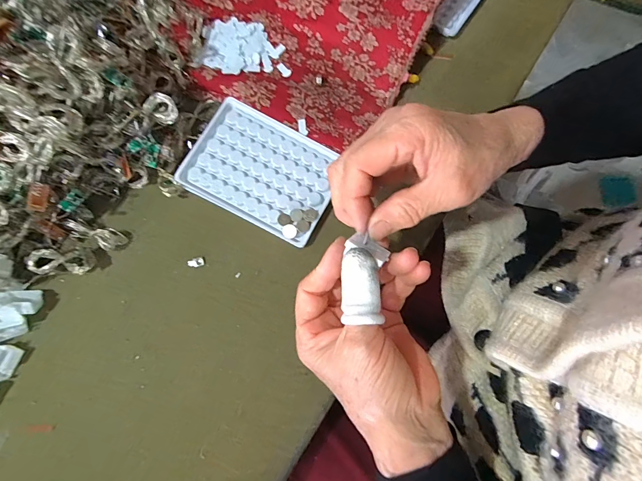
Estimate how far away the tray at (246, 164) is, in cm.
31.0
